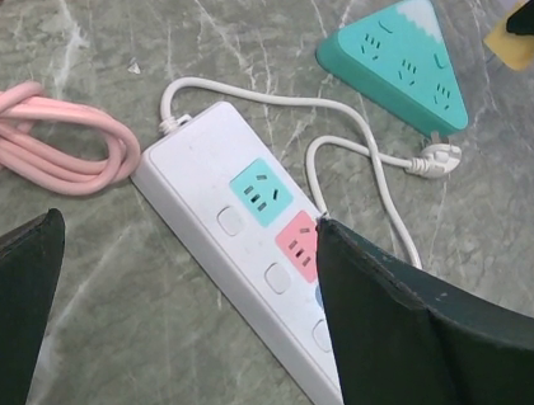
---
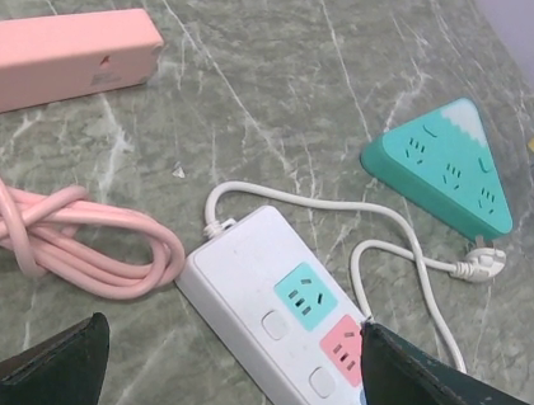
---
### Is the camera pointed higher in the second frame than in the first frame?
yes

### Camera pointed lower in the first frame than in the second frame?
yes

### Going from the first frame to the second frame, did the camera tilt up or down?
up

